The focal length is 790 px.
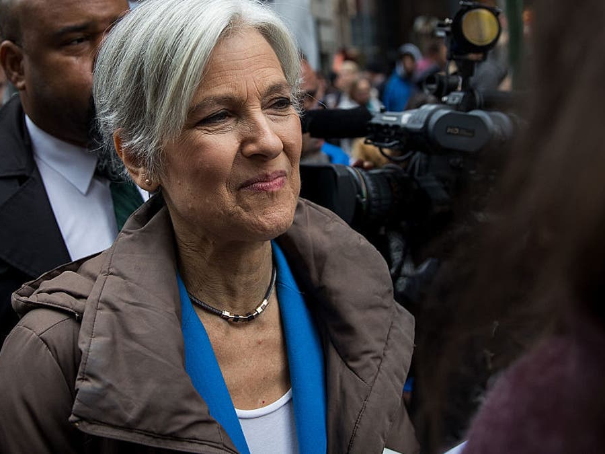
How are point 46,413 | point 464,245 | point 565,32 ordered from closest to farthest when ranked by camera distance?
point 565,32, point 464,245, point 46,413

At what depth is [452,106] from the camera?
8.07ft

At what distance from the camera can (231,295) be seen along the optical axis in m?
1.74

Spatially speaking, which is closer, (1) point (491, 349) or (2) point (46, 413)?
(1) point (491, 349)

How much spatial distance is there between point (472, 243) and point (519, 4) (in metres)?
2.63

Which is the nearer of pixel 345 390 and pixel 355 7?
pixel 345 390

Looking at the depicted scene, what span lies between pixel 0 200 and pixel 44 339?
0.78m

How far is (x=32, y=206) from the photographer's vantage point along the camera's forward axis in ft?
6.93

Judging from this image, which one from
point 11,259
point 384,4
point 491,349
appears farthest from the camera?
point 384,4

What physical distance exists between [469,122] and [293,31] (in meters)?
0.64

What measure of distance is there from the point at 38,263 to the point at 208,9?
831 mm

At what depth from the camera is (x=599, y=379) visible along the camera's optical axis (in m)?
0.64

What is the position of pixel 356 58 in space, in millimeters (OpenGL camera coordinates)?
(926, 2878, -13531)

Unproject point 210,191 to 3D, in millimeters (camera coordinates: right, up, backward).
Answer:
(-193, 75, -1655)

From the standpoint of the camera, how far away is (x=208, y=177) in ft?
5.41

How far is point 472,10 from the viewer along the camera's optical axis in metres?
2.56

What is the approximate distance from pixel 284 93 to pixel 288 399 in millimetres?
665

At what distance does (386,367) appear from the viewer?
5.53ft

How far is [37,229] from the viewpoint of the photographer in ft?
6.84

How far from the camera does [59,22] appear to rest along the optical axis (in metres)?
2.21

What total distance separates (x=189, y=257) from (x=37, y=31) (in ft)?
3.08

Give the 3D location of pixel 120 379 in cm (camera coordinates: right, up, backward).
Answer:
(-32, -27, -138)

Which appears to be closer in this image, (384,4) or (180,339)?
(180,339)
